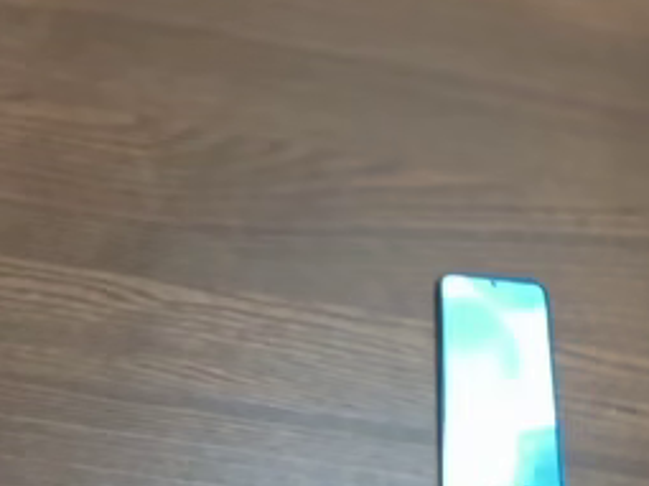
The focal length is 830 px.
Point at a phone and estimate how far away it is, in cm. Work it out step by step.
Pixel: (495, 354)
Edge pixels: (439, 399), (556, 396)
Size in pixels = sqrt((556 - 439)**2 + (399 - 396)**2) = 117 px
Physical size ~ 7.7 cm
Distance = focal length * physical size / size in pixels = 830 * 7.7 / 117 = 54.6 cm
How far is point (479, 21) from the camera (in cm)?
67.7
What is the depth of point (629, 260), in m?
0.597
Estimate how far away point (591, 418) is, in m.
0.535
